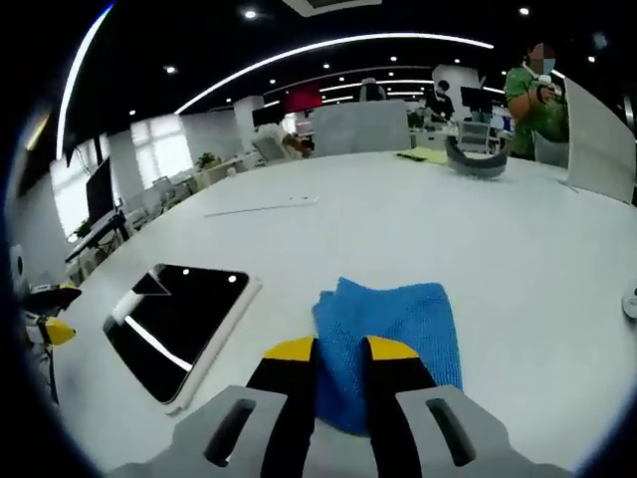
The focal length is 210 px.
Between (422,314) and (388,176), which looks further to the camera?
(388,176)

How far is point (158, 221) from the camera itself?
566 mm

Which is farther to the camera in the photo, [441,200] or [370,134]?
[370,134]

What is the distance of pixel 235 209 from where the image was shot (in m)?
0.437

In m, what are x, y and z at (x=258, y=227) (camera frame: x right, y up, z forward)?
(-0.116, 0.028, 0.325)

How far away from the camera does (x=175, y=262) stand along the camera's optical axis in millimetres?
273

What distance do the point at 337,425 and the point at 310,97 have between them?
314.4 cm

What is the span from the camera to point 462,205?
281mm

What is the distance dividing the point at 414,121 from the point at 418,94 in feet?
10.336

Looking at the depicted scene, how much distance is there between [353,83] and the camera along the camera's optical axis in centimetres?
463.3

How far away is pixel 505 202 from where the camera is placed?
27.1 centimetres

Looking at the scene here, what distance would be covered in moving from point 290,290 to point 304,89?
3.104m

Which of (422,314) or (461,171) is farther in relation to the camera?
(461,171)

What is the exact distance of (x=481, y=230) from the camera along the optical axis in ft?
0.707

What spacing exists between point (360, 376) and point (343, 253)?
146mm

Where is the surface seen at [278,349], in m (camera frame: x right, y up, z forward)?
(-0.025, -0.049, 0.089)

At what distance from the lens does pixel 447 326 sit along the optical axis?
11.1cm

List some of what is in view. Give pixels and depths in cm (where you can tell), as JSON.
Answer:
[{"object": "mirror", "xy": [179, 319]}, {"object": "blue cloth", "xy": [393, 319], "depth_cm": 12.2}]
